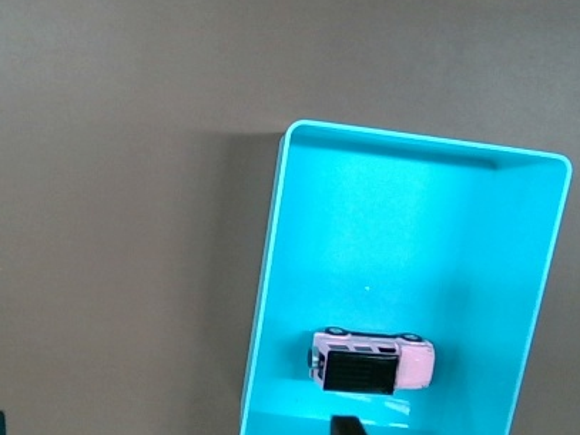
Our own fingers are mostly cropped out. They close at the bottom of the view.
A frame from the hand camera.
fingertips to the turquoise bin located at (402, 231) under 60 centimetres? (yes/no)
yes
